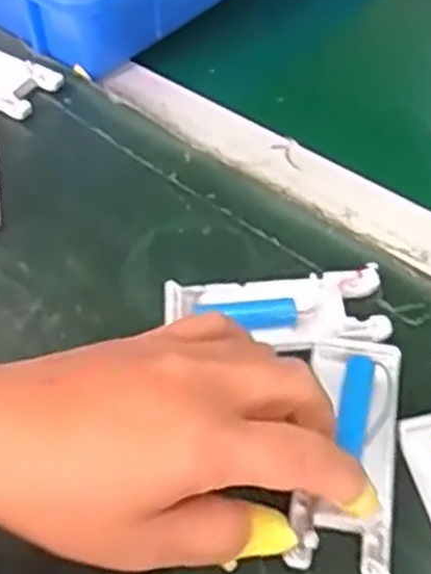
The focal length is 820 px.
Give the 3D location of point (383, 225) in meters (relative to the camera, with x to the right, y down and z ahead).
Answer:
(0.093, -0.034, 0.454)

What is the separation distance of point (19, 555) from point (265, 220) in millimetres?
210

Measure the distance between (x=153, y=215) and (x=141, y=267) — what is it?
0.04 metres

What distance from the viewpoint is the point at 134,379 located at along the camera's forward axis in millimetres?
293

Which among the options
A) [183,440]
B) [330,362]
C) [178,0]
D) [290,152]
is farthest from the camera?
[178,0]

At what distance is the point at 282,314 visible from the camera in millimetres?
404

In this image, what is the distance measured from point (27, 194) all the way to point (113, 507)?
9.64 inches

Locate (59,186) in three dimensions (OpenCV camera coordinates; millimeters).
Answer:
(-92, -59, 482)

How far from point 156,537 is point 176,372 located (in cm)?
5.3

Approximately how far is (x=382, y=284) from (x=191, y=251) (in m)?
0.10

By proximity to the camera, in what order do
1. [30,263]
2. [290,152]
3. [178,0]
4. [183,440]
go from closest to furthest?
[183,440]
[30,263]
[290,152]
[178,0]

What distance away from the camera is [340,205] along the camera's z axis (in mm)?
462

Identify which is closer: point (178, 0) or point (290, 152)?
point (290, 152)

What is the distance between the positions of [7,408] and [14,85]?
0.29 metres

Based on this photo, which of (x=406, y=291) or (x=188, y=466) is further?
(x=406, y=291)

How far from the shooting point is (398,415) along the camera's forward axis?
375 mm

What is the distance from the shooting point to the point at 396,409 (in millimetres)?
377

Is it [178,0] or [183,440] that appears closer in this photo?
[183,440]

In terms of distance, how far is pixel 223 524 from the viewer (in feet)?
1.00

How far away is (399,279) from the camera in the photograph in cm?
42.9

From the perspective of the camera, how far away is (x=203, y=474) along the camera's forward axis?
0.930 feet

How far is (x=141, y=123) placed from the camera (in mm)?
506

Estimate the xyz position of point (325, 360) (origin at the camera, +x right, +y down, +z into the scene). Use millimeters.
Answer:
(52, 33, 396)
